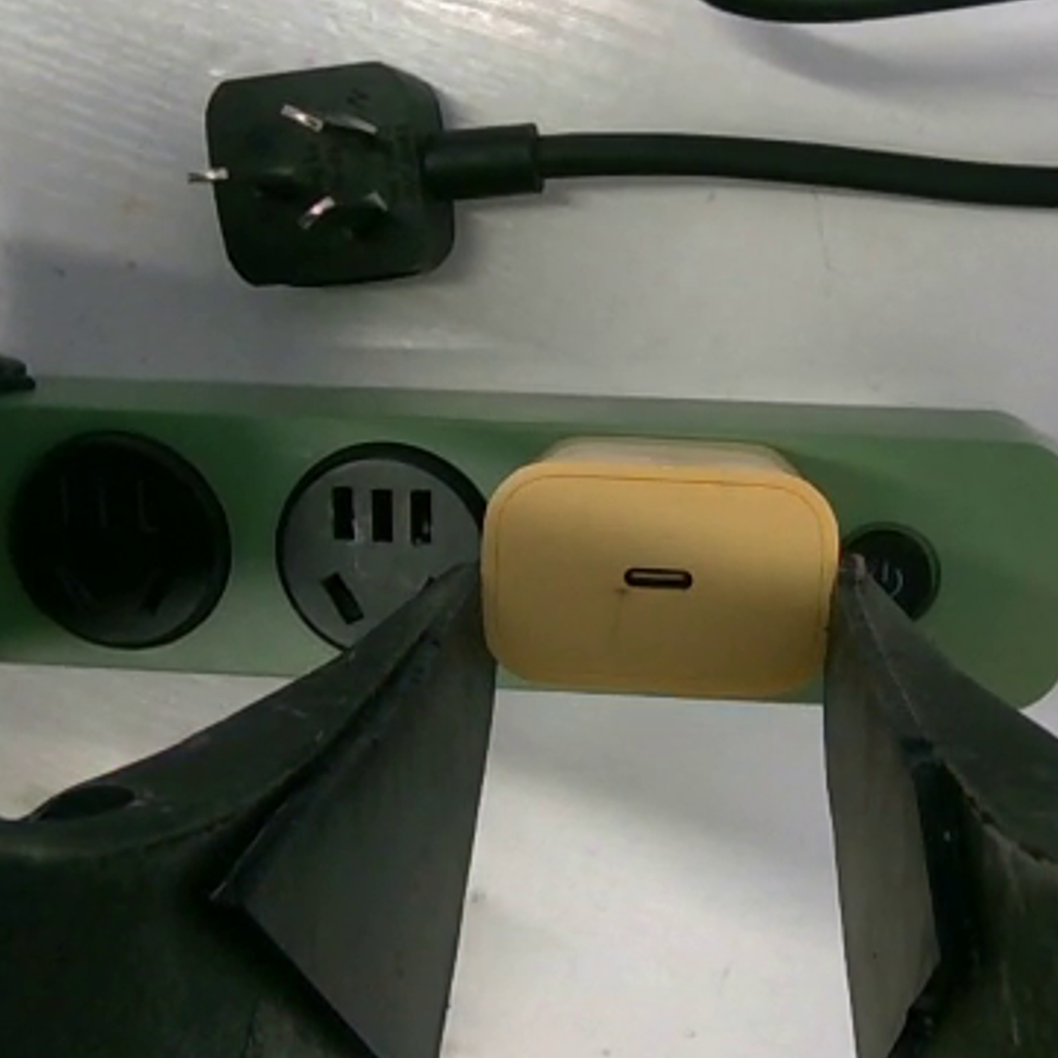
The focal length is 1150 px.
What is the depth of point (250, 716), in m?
0.10
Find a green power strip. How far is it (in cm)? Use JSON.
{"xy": [962, 479], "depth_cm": 18.1}
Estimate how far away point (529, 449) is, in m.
0.18
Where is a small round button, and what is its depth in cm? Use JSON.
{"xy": [904, 567], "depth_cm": 18.3}
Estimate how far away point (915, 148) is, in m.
0.20
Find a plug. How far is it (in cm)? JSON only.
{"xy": [326, 200], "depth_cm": 18.2}
